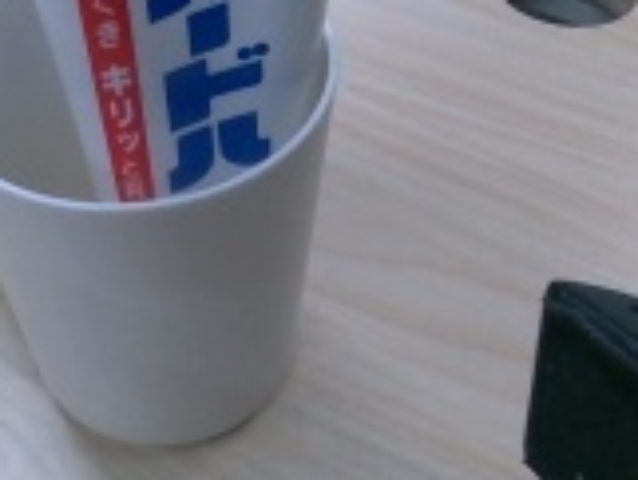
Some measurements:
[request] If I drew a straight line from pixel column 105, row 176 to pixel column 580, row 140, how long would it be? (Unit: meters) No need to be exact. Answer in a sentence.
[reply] The distance separating pixel column 105, row 176 and pixel column 580, row 140 is roughly 0.18 meters.
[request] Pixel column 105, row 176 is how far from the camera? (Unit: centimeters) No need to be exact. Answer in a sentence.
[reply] In this image, the depth of pixel column 105, row 176 is roughly 16 centimeters.
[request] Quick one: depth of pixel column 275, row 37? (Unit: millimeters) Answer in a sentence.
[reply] Pixel column 275, row 37 lies at roughly 144 millimeters from the camera.
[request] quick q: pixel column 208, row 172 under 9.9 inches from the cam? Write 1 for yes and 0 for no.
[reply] 1
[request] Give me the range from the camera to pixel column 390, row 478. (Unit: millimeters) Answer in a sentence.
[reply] The distance between the lens and pixel column 390, row 478 is 214 millimeters.
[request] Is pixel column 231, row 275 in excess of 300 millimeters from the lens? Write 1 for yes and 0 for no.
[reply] 0
